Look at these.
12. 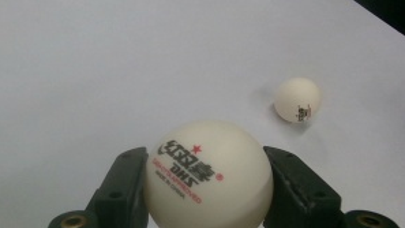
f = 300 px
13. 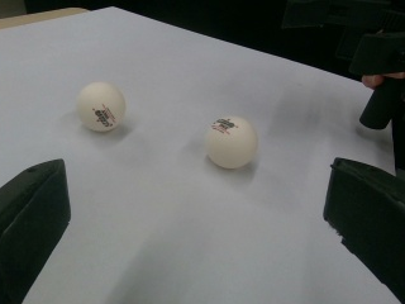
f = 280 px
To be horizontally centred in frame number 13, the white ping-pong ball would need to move right.
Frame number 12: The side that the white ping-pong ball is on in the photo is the right.
